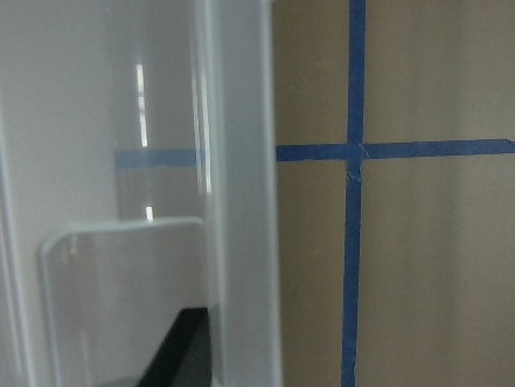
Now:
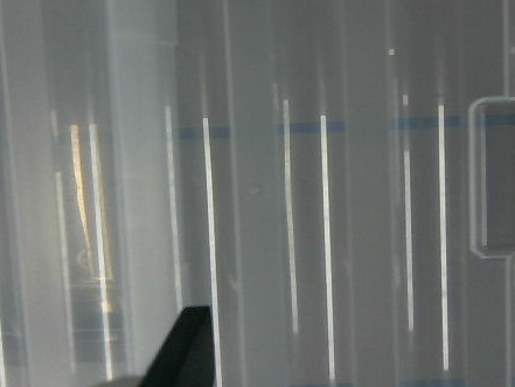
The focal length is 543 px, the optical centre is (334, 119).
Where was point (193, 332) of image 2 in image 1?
on the gripper
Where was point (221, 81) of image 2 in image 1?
out of view
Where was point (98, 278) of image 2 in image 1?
out of view
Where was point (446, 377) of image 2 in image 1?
out of view
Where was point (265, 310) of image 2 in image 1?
out of view
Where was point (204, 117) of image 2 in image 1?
out of view
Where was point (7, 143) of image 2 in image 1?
out of view
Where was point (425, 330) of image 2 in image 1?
out of view
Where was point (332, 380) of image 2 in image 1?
out of view
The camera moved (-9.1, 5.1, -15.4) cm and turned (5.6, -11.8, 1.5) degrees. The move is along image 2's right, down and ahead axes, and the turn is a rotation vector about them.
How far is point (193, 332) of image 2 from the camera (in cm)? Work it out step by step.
In image 1: it moves with the camera, so can't triangulate
Estimated depth ≈ 12.9 cm
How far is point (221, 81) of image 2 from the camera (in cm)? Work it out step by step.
In image 1: out of view, so can't triangulate
Estimated depth ≈ 47.0 cm
